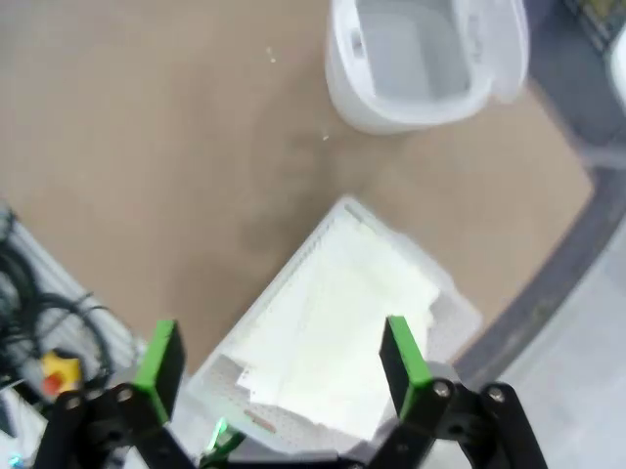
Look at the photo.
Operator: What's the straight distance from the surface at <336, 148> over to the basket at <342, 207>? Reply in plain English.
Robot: A straight line from the surface at <336, 148> to the basket at <342, 207> would be 7.1 cm long.
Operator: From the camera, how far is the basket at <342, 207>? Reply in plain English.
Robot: The distance from the camera to the basket at <342, 207> is 37.6 cm.
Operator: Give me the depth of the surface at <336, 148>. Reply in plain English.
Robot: Measured from the camera, the surface at <336, 148> is 39.0 cm away.
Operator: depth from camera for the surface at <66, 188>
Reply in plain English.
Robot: The photo places the surface at <66, 188> at a depth of 38.6 cm.
